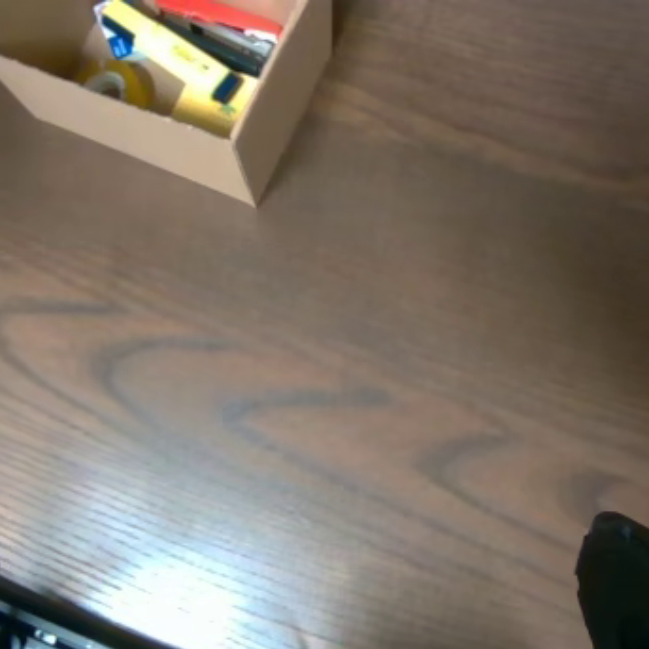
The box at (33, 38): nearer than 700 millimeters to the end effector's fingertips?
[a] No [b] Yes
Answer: b
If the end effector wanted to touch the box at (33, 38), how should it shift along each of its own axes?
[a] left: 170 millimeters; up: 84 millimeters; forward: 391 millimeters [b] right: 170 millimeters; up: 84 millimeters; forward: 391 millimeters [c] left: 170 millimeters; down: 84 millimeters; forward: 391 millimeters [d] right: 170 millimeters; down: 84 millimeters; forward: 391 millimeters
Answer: a
